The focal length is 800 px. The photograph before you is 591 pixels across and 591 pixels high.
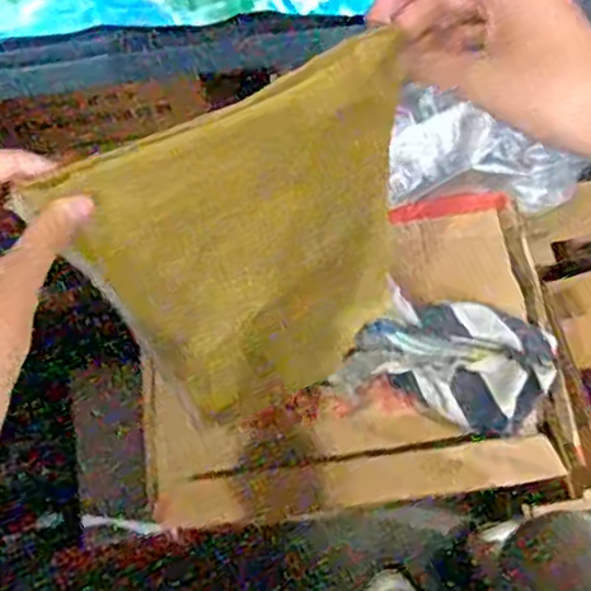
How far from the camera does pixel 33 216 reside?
1.100 ft

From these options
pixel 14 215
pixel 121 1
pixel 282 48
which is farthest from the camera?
pixel 282 48

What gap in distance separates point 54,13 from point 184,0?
8.5cm

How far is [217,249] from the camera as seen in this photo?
62.6 centimetres

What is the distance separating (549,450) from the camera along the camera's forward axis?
61.6 centimetres

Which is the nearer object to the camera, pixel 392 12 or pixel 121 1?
pixel 392 12

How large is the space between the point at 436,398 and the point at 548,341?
11.3cm

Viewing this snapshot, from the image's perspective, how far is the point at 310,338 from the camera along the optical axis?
634 mm

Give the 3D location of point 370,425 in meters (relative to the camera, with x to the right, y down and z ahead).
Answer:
(0.060, 0.104, 0.636)

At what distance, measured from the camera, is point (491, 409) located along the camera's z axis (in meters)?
0.62

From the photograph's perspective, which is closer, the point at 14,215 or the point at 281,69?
the point at 14,215

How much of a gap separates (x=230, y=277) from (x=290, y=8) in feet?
0.69

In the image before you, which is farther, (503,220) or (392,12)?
(503,220)

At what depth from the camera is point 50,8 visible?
51.6 centimetres

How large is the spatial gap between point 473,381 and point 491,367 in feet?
0.06

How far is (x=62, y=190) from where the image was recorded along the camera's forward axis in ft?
1.13

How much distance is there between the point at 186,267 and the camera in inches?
24.52

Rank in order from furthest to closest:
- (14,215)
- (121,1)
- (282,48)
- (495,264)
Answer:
(495,264), (282,48), (121,1), (14,215)

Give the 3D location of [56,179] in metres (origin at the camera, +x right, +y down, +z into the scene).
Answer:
(-0.102, -0.049, 0.342)

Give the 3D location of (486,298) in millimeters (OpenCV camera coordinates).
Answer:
(161, 2, 668)

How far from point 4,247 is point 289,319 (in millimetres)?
332

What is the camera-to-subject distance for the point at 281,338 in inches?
25.13

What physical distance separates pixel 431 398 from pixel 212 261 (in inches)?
7.95
